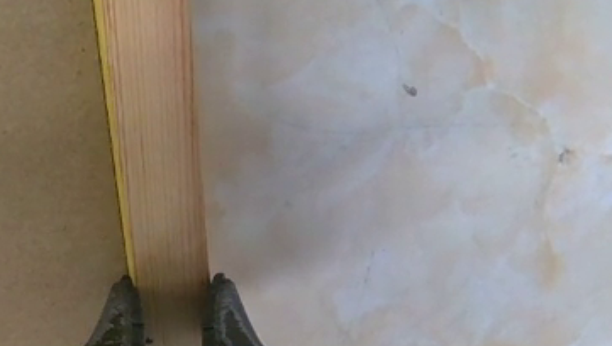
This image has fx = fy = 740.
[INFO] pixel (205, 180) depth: 151 mm
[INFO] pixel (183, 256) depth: 139 mm
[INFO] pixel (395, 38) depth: 154 mm
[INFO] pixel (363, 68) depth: 154 mm
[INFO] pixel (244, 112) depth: 148 mm
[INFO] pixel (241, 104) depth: 146 mm
